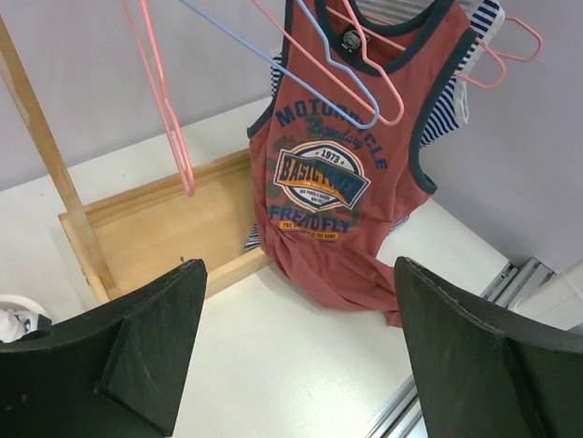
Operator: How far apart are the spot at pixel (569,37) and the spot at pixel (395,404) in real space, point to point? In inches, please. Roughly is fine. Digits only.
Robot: 25
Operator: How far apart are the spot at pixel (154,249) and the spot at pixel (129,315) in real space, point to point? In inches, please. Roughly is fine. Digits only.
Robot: 23
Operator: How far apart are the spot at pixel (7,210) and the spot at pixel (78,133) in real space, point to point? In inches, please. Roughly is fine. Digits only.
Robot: 7
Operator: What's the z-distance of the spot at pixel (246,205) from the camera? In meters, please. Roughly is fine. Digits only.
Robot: 0.73
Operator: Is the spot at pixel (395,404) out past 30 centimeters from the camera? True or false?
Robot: true
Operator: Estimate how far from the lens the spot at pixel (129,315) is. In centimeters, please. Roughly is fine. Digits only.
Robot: 9
